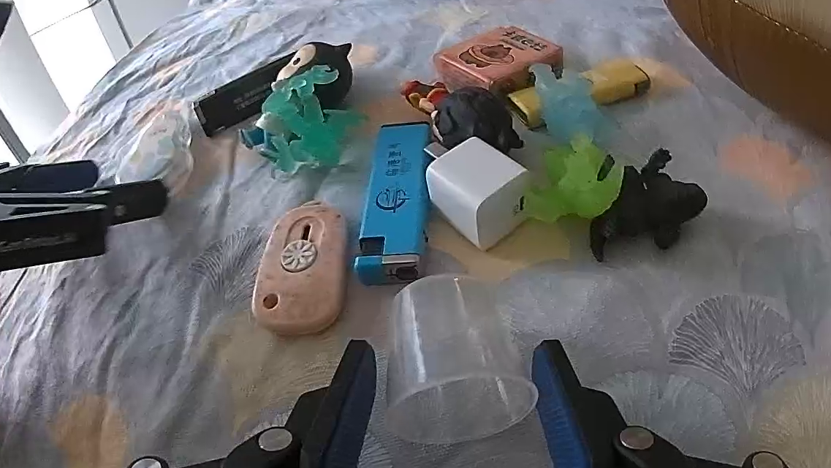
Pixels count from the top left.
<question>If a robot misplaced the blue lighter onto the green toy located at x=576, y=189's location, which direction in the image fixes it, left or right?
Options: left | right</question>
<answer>left</answer>
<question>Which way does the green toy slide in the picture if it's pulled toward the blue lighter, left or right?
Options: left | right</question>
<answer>left</answer>
